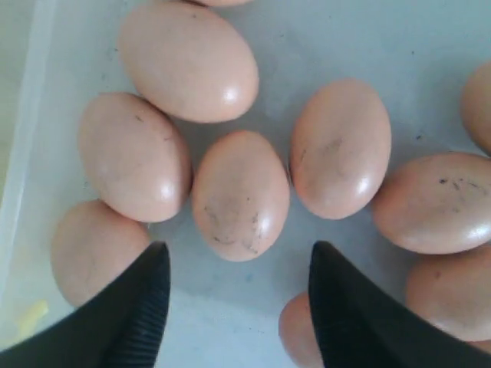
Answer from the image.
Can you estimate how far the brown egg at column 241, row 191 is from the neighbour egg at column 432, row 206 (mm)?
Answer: roughly 75 mm
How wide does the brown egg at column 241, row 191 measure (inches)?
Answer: roughly 1.6 in
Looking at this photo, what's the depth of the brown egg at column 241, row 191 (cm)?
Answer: roughly 14.8 cm
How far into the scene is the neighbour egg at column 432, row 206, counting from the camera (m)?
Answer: roughly 0.150 m
